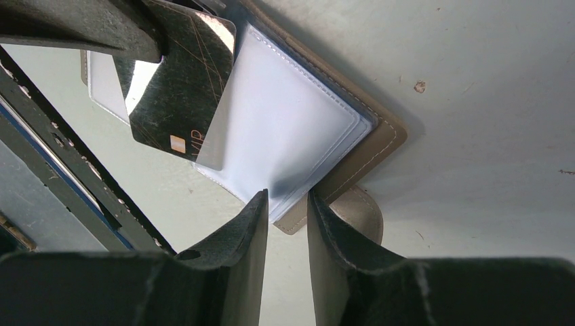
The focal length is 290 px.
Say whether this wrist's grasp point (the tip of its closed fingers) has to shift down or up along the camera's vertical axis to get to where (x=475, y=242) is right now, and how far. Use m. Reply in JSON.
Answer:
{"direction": "down", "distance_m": 0.018}

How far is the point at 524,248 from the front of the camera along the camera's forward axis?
120 mm

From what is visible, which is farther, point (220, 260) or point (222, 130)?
point (222, 130)

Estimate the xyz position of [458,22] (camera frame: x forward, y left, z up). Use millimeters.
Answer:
(88, -51, 42)

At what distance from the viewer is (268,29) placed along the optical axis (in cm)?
11.0

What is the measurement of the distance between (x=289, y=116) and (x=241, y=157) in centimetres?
3.8

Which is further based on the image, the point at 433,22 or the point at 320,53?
the point at 320,53

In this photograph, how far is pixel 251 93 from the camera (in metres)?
0.12

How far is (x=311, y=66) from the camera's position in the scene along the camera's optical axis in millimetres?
109

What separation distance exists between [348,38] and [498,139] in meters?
0.06

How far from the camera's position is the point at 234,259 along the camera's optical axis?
69mm

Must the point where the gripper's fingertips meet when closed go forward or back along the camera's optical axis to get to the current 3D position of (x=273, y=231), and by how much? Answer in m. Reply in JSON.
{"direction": "forward", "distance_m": 0.041}

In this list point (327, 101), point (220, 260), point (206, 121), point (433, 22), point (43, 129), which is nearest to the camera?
point (220, 260)

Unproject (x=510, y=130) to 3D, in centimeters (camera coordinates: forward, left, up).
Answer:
(9.8, -7.5, 1.1)

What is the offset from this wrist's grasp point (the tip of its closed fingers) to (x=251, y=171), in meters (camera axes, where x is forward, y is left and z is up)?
(0.000, 0.018, 0.013)

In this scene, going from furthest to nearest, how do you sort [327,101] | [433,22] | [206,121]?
[206,121], [327,101], [433,22]

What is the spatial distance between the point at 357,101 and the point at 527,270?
84mm

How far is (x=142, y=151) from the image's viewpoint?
0.20m

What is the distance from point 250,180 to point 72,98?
0.15 m

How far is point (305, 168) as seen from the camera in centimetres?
13.3

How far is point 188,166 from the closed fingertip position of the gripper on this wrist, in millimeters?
77

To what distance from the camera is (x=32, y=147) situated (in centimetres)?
27.3

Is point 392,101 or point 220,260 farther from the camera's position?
point 392,101

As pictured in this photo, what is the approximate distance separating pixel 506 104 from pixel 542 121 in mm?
12

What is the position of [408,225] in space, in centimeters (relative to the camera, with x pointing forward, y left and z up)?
(14.0, -5.7, -3.0)

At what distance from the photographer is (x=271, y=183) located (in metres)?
0.15
